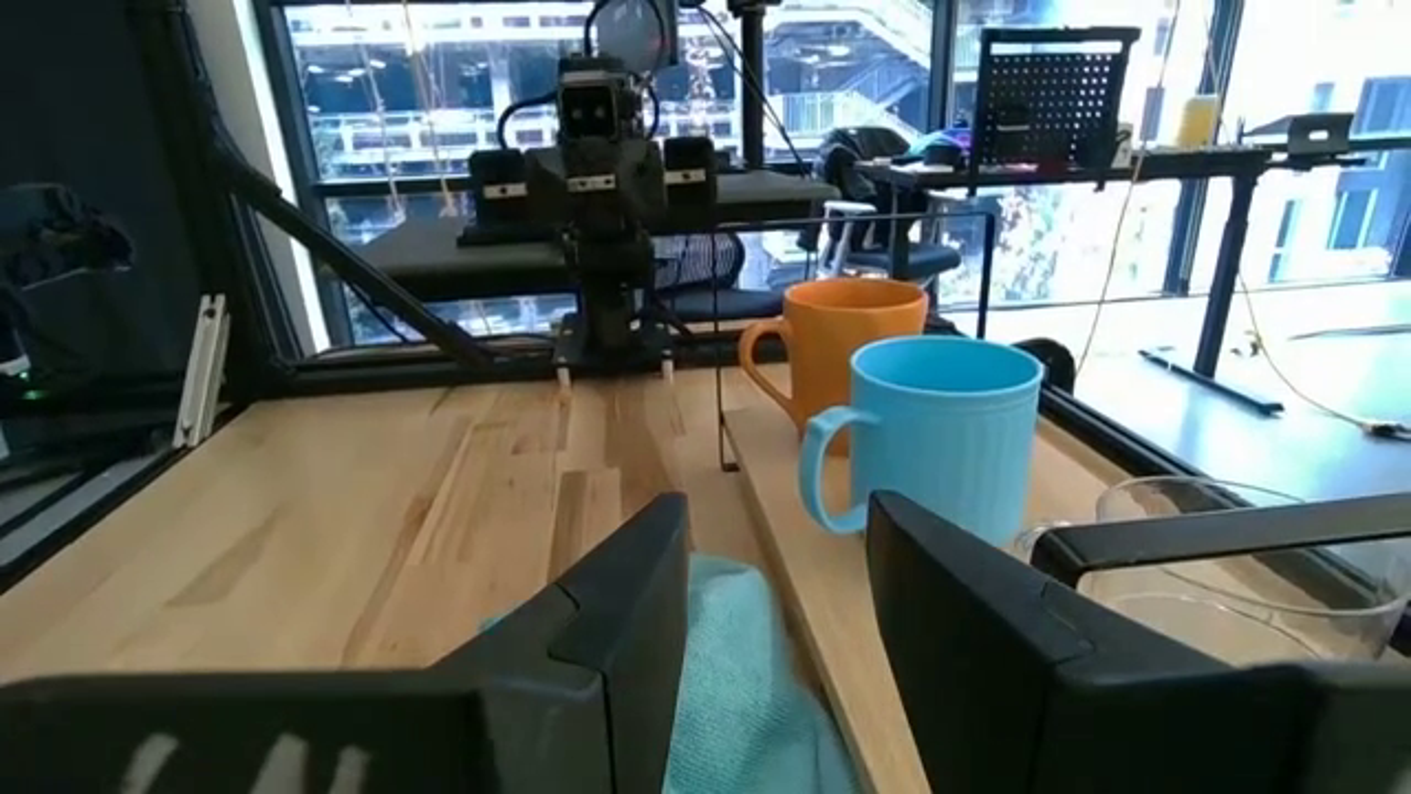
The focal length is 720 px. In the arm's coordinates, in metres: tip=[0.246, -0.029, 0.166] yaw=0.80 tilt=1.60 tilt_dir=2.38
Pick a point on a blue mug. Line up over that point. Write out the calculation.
Blue mug: pixel (942, 411)
Going straight down, the gripper lands: below the image
Gap right in the image ≈ 0.079 m
Gap up in the image ≈ 0.181 m
Image right, in the arm's axes = (cos(yaw), sin(yaw)) = (cos(0.80), sin(0.80)) = (0.697, 0.717)
Image up, in the arm's axes = (-sin(yaw), cos(yaw)) = (-0.717, 0.697)
Move = gap right · image right + gap up · image up = 0.079 · (0.697, 0.717) + 0.181 · (-0.717, 0.697) = (-0.075, 0.183) m
Goal = tip + move = (0.246, -0.029) + (-0.075, 0.183) = (0.171, 0.154) m
Length of the move = √((-0.075)² + 0.183²) = 0.198 m
Already lined up (within 0.02 m)? 0.198 ≥ 0.02, so no
